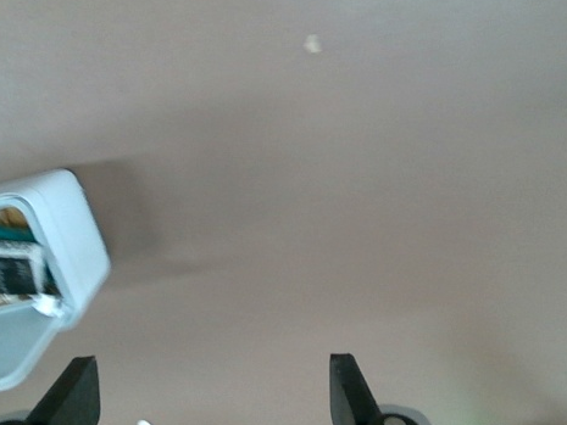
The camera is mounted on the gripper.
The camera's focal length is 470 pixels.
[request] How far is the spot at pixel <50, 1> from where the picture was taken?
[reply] 18.4 in
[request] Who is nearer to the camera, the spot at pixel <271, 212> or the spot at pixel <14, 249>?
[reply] The spot at pixel <14, 249>
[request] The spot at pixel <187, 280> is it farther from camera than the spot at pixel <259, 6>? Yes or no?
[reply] Yes
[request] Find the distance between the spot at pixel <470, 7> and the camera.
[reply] 18.6 in
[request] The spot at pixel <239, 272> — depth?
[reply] 23.0 in
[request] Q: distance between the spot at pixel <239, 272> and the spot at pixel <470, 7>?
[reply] 15.0 in
